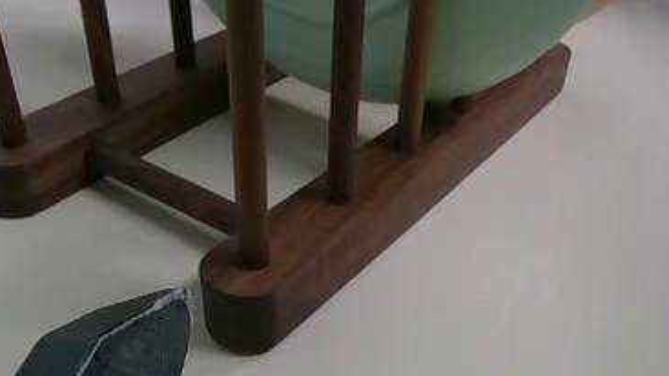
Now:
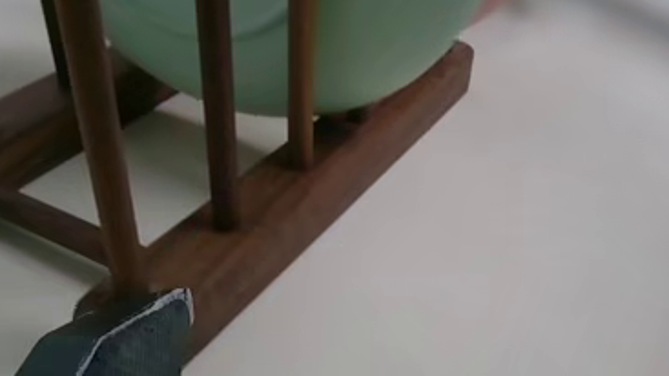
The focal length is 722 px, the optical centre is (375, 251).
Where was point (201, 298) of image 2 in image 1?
[312, 266]
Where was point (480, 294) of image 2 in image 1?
[578, 282]
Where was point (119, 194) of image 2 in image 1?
[256, 155]
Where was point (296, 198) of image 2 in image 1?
[403, 177]
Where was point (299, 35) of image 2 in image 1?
[420, 19]
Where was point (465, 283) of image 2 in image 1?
[564, 271]
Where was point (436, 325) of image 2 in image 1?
[536, 308]
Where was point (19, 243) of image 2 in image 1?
[137, 207]
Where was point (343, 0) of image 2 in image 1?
out of view
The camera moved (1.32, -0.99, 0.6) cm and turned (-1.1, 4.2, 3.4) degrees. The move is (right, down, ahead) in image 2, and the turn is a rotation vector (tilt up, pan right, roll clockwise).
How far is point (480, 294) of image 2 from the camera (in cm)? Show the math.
Match in image 1: (578, 282)
Lens distortion: small
Corrected for the turn = (578, 282) rotated by (1.1, -4.2, -3.4) degrees = (523, 257)
Disparity in x = 523 - 480 = 43 px
Pixels from centre = 523 - 375 = 148 px
Depth = (focal length × move right - pixels from centre × move ahead) / disparity = (722 × 1.32 - 148 × 0.6) / 43 = (953.04 - 88.8) / 43 = 864.24 / 43 = 20.1 cm
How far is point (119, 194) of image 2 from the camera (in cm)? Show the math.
Match in image 1: (256, 155)
Lens distortion: small
Corrected for the turn = (256, 155) rotated by (1.1, -4.2, -3.4) degrees = (194, 148)
Disparity in x = 194 - 119 = 75 px
Pixels from centre = 194 - 375 = -181 px
Depth = (focal length × move right - pixels from centre × move ahead) / disparity = (722 × 1.32 - (-181) × 0.6) / 75 = (953.04 - (-108.6)) / 75 = 1061.64 / 75 = 14.2 cm
